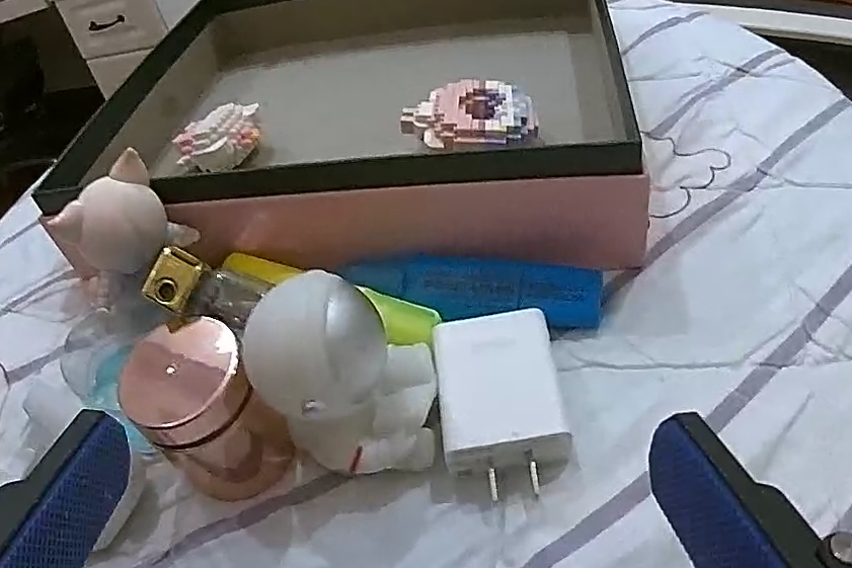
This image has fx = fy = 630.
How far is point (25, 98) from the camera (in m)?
1.733
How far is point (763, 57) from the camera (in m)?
0.309
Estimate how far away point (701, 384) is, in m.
0.186
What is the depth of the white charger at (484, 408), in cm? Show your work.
Real size: about 3.7 cm
Endpoints: (440, 416), (559, 397)
Size in pixels = sqrt((559 - 440)^2 + (416 - 397)^2) = 121 px
Depth = focal length * real size / size in pixels = 630 * 3.7 / 121 = 19.3 cm
